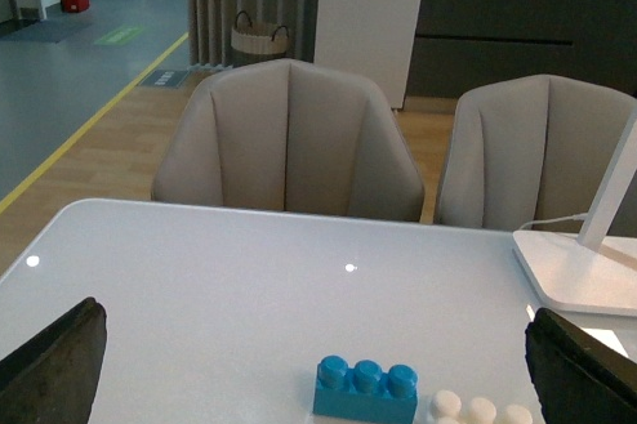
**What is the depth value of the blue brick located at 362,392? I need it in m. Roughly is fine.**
Approx. 0.47 metres

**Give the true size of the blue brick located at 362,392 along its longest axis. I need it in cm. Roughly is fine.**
Approx. 9 centimetres

